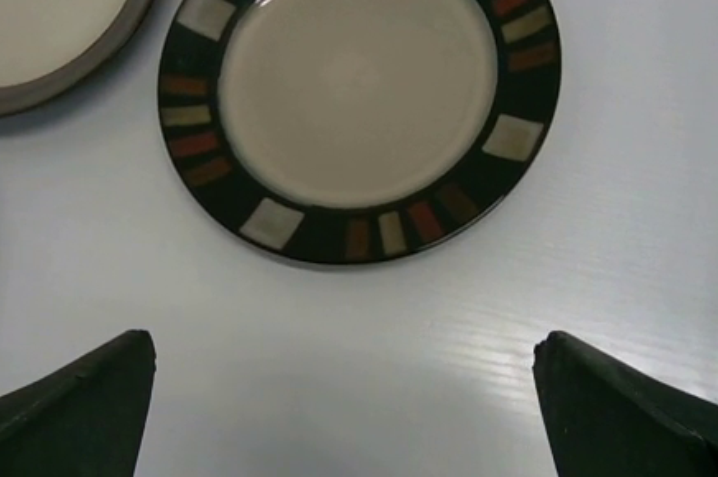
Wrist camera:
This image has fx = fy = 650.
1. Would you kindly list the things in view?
Patterned plate, part of another dish, gripper fingers, white surface
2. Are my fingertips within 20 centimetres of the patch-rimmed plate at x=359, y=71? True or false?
false
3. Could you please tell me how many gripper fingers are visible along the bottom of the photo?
There are two gripper fingers visible.
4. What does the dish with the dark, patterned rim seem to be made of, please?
It seems to be made of glazed ceramic.
